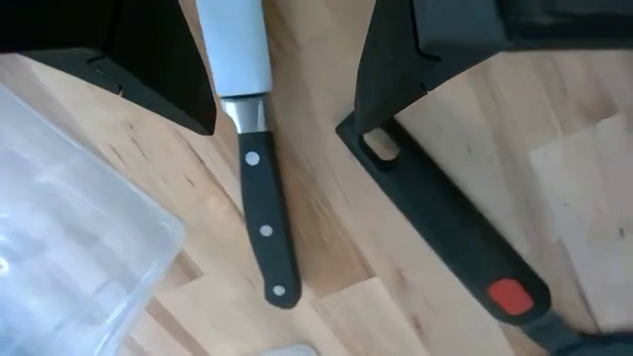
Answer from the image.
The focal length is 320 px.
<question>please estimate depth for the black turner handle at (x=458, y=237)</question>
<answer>13.6 cm</answer>
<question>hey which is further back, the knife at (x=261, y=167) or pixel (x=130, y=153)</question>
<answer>pixel (x=130, y=153)</answer>
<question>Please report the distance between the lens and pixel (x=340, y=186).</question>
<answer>16.0 cm</answer>
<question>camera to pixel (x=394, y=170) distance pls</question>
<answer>13.5 cm</answer>
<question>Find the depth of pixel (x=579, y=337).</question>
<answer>17.3 cm</answer>
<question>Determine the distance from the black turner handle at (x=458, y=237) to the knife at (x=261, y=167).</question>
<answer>9.1 cm</answer>
